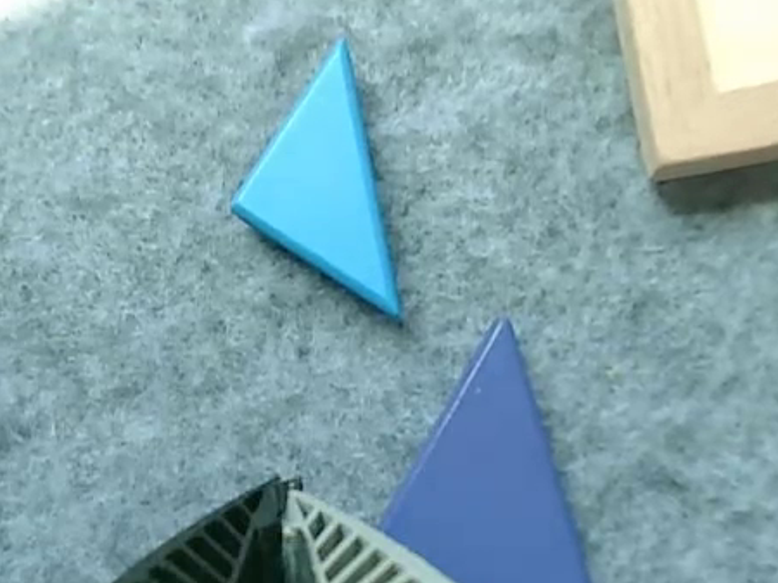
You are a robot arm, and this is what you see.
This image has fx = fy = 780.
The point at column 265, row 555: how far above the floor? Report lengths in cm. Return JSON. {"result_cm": 2.3}
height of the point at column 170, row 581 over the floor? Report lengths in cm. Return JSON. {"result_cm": 3.8}
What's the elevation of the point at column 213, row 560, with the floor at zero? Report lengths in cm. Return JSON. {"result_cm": 3.1}
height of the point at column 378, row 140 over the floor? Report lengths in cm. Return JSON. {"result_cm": 0.0}
